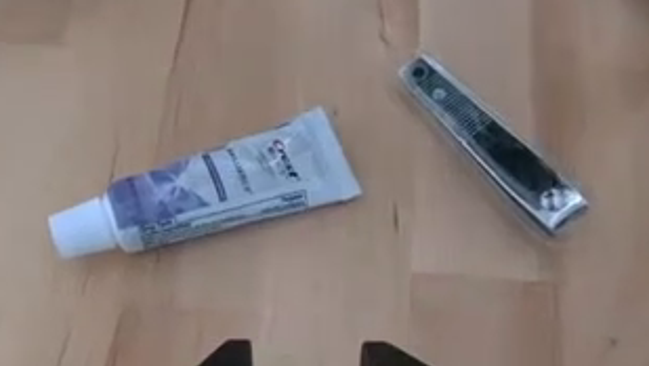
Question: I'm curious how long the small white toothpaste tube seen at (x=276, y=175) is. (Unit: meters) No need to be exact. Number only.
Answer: 0.10

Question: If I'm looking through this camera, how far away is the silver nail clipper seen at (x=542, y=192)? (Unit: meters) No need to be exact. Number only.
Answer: 0.21

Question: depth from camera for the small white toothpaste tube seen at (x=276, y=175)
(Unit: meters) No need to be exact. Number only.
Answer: 0.23

